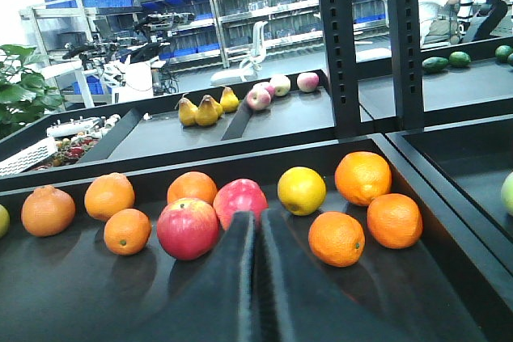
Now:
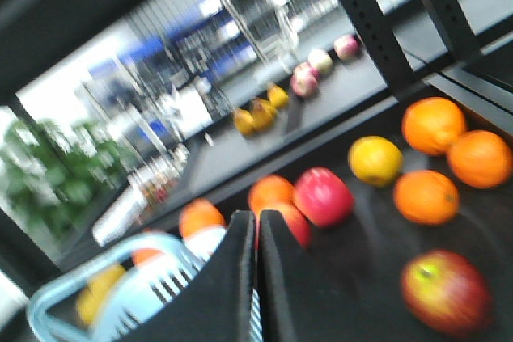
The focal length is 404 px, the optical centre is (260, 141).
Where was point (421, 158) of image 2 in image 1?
[343, 202]
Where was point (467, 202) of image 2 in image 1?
[368, 254]
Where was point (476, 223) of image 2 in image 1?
[371, 276]
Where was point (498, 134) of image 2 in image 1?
[417, 203]
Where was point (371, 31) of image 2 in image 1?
[340, 70]
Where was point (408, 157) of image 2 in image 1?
[331, 196]
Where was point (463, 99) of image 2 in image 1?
[396, 163]
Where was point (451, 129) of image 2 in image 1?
[377, 185]
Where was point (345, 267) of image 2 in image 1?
hidden
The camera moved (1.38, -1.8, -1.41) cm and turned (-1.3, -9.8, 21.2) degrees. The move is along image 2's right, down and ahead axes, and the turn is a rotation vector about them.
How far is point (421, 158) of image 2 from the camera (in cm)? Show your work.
Same point in image 1: (343, 202)
Lens distortion: small
With the camera's turn undone = (343, 202) rotated by (1.3, 9.8, -21.2) degrees = (433, 147)
Shift in x = 433 - 421 = 12 px
Pixels from centre = 433 - 260 = 173 px
Depth = (focal length · move right - pixels from centre · move ahead) / shift = (404 · 1.38 - 173 · (-1.41)) / 12 = (557.52 - (-243.93)) / 12 = 801.45 / 12 = 66.8 cm
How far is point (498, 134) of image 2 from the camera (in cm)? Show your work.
Same point in image 1: (417, 203)
Lens distortion: too large to triangulate
Depth by eye ≈ 52.5 cm
